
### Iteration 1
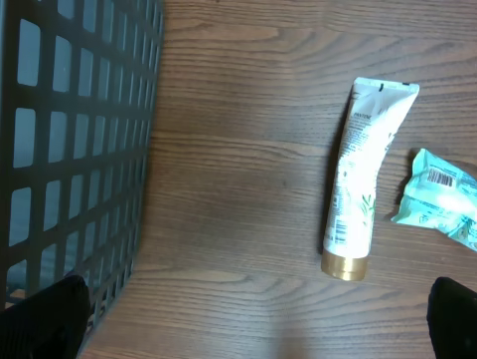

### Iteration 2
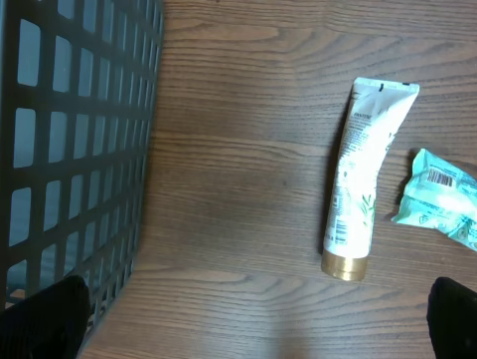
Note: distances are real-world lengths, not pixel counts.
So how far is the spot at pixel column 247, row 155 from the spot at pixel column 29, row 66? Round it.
approx. 25 cm

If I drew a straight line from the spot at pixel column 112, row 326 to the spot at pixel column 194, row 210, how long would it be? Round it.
approx. 19 cm

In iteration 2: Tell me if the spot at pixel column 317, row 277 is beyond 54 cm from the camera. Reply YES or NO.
NO

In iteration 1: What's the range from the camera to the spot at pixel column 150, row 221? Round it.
approx. 39 cm

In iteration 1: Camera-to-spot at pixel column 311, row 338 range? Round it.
approx. 39 cm

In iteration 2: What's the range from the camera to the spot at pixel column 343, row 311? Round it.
approx. 38 cm

